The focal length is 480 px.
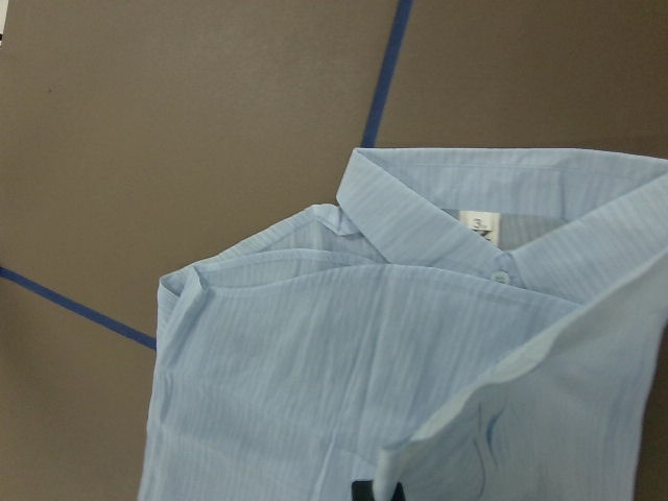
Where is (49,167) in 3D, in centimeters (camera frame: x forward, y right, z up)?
(45.8, -27.1, 7.7)

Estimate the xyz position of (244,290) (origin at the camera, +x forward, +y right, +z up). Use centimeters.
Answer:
(37.8, -7.1, -3.3)

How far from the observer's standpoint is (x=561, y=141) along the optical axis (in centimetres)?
29.4

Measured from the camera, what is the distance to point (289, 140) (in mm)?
360

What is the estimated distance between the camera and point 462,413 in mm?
227

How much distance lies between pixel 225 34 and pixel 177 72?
5.4 centimetres

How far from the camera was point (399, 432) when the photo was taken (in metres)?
0.334

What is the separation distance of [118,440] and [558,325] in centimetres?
38.1

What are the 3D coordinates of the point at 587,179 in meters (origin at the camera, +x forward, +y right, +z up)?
(0.290, 0.151, 0.042)

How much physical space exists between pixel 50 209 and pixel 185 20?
0.219m

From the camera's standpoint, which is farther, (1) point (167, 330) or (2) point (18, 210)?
(2) point (18, 210)

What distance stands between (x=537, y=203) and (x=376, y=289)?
0.119m

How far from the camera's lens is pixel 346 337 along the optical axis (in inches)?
13.66

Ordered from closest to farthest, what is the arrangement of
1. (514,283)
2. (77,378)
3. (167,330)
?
1. (514,283)
2. (167,330)
3. (77,378)

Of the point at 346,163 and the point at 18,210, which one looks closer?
the point at 346,163

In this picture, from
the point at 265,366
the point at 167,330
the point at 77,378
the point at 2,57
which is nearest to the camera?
the point at 265,366

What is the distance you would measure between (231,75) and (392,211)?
17.0cm

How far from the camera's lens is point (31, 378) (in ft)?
1.546

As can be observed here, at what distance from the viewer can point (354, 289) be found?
34.4cm

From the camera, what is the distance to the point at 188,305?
1.307 feet

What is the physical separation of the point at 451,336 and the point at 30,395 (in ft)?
1.360

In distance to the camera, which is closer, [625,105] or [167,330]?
[625,105]

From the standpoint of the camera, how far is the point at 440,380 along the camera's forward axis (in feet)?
1.059
